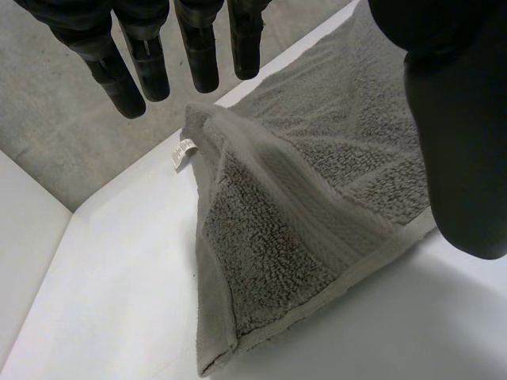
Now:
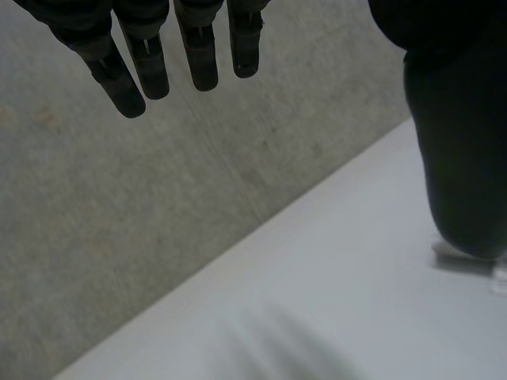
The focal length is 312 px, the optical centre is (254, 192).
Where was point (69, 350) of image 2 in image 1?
[109, 166]
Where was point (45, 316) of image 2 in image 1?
[82, 134]
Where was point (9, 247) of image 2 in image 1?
[32, 62]
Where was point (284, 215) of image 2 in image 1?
[309, 37]
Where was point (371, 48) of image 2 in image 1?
out of view
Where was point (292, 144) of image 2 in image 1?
out of view
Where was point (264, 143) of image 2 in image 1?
out of view
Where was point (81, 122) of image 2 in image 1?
out of view
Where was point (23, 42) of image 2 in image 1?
out of view
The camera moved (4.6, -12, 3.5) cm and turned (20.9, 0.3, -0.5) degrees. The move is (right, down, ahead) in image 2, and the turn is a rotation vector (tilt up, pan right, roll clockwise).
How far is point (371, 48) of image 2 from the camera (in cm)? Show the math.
Same point in image 1: out of view, so can't triangulate
Depth ≈ 81.6 cm
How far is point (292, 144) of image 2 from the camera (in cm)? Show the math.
Same point in image 1: out of view, so can't triangulate
Depth ≈ 73.3 cm
